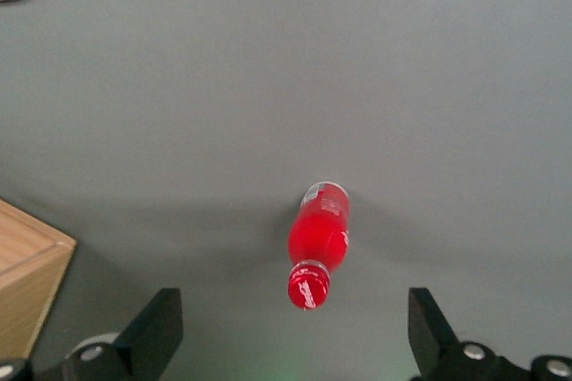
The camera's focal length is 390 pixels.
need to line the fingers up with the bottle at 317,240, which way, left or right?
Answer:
right
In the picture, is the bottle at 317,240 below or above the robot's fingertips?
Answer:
above
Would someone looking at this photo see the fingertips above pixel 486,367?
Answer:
yes
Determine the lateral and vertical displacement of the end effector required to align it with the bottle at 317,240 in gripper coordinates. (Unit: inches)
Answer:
0.4 in to the right; 0.8 in down
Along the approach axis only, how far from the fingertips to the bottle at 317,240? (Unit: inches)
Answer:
5.2 in
